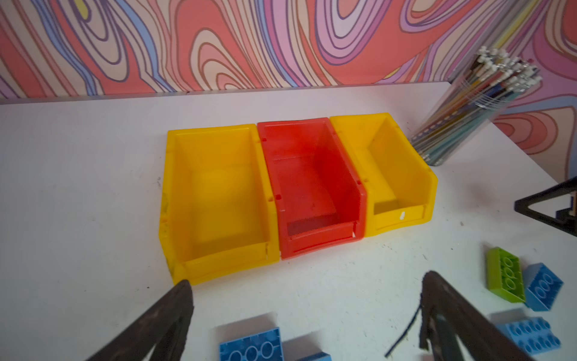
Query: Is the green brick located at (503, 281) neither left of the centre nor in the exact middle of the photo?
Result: Yes
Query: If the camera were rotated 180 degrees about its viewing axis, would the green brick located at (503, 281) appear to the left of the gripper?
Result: Yes
